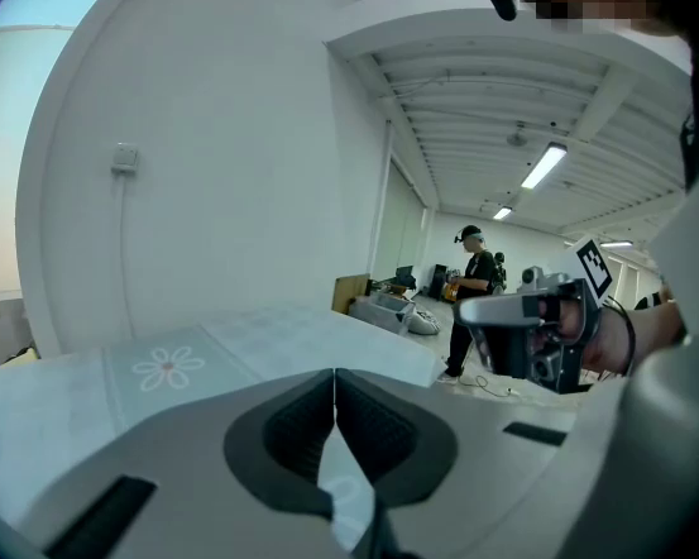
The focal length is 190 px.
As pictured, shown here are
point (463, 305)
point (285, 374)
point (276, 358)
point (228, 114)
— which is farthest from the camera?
point (228, 114)

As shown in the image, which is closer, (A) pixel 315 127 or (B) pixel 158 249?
(B) pixel 158 249

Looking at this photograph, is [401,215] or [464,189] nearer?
[401,215]

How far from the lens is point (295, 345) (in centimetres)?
47.6

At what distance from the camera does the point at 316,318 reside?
0.674 meters

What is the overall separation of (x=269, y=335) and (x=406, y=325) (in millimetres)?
1495

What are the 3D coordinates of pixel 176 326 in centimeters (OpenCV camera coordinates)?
(-67.1, 19.1, 56.6)

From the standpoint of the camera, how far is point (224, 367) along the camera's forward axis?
335 millimetres

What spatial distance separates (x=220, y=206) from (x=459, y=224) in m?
5.143

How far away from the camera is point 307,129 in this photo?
0.894 m

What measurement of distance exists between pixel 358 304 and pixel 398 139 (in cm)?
207.1

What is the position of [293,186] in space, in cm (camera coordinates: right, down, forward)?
(-29.3, -50.0, 93.1)

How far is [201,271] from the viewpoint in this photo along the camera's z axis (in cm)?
62.5

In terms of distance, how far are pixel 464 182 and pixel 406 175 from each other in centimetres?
132.5

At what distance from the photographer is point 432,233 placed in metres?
4.701

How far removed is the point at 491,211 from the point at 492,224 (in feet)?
1.158

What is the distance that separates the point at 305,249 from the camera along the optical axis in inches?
44.44

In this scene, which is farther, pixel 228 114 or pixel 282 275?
pixel 282 275

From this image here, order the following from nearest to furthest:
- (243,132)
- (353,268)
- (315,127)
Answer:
(243,132) → (315,127) → (353,268)

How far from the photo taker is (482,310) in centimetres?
15.6

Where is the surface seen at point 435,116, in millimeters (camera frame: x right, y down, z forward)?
(1007, -1825, 1676)

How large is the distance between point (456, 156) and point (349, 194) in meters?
2.211

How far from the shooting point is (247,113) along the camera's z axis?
1.927 ft
